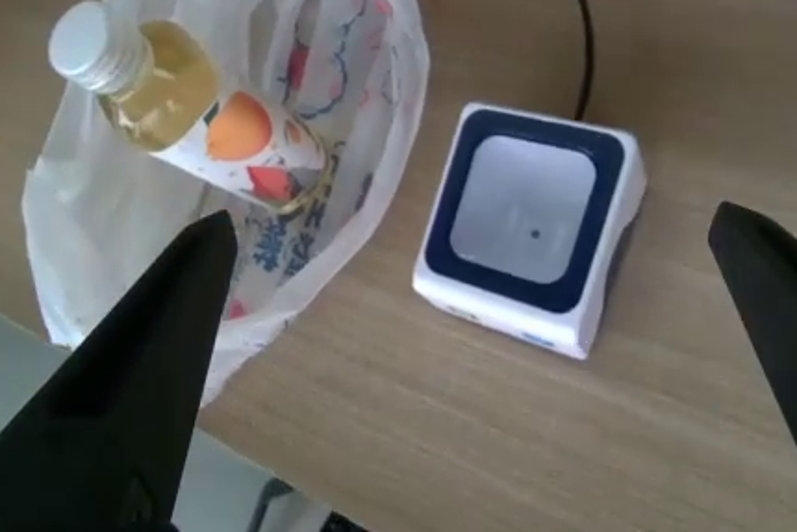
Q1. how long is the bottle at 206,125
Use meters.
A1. approx. 0.181 meters

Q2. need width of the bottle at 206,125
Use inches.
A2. approx. 2.1 inches

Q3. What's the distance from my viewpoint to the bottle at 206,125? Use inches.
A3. approx. 12.7 inches

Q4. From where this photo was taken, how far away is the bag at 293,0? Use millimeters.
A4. approx. 464 millimeters

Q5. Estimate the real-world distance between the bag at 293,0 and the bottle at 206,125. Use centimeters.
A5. approx. 19.0 centimeters

